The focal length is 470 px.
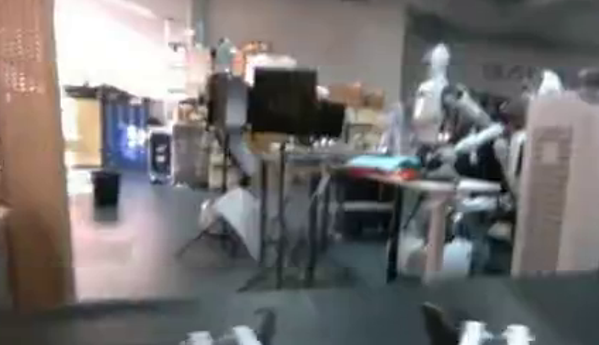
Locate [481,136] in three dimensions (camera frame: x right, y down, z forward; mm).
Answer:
(1080, -213, 2716)

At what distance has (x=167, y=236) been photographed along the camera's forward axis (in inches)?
152.36

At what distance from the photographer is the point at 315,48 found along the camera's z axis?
6.28 m

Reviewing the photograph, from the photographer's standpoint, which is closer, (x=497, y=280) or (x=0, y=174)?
(x=497, y=280)

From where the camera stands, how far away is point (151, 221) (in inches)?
171.11

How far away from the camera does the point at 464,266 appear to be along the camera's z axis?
2.90m

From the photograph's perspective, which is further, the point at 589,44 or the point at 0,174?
the point at 589,44

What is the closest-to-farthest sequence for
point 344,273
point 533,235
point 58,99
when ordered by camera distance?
1. point 58,99
2. point 533,235
3. point 344,273

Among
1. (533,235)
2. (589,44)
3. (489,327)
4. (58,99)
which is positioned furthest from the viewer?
(589,44)

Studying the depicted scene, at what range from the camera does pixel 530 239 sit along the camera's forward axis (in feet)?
5.22

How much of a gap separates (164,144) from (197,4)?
5.922 feet

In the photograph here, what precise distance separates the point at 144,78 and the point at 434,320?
611.0 centimetres

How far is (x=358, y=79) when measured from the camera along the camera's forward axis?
6363 mm

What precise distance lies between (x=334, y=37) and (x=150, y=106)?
8.373 ft

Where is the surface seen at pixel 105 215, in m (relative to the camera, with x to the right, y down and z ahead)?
(-1.800, 0.408, 4.442)

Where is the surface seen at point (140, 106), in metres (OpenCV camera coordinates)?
(-2.017, -0.830, 6.175)

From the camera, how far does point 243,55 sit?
244.40 inches

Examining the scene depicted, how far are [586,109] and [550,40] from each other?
525.4cm

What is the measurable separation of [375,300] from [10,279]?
88.8 cm

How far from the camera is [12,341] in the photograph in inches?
18.15

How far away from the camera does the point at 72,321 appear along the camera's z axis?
19.92 inches

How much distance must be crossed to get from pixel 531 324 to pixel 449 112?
8.889 ft

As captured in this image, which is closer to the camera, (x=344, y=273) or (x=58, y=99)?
(x=58, y=99)
